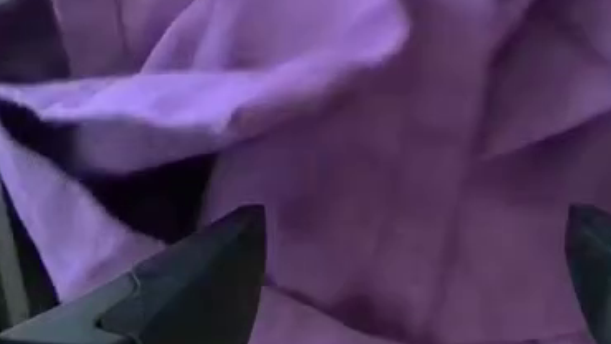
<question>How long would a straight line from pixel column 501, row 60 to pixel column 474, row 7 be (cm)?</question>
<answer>About 1.7 centimeters.</answer>
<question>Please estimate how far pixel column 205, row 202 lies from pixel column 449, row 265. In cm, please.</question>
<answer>About 6.2 centimeters.</answer>
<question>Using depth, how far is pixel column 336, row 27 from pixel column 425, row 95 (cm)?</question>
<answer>About 2.5 centimeters.</answer>
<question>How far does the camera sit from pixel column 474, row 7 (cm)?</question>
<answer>About 10.7 centimeters.</answer>
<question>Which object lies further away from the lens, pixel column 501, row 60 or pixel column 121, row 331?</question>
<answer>Pixel column 501, row 60.</answer>
